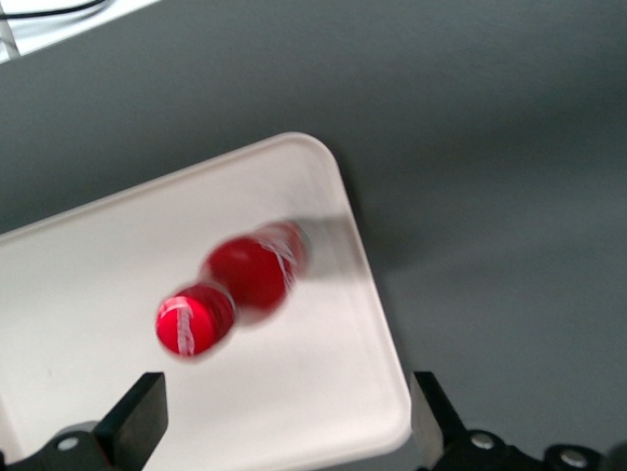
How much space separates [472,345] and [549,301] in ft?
0.223

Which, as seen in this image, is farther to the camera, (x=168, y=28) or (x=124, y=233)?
(x=124, y=233)

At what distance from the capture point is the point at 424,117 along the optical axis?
31.4cm

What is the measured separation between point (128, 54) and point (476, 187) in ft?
0.960

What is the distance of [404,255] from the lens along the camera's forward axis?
12.92 inches

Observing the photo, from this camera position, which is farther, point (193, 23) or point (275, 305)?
point (193, 23)

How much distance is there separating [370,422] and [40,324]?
0.302 meters

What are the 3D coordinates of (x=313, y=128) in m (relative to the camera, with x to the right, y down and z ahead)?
(0.000, -0.083, 0.323)

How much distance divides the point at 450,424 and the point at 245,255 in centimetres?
14.8

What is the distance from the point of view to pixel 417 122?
315mm

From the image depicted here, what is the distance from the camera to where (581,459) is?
86 mm

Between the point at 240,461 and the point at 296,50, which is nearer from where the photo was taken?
the point at 296,50

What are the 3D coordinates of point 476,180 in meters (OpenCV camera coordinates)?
(0.124, -0.041, 0.316)

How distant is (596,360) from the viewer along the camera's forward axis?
32.4 cm

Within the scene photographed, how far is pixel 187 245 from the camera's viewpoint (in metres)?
0.343

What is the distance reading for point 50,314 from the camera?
1.193 ft

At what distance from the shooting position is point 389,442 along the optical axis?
34.5 cm
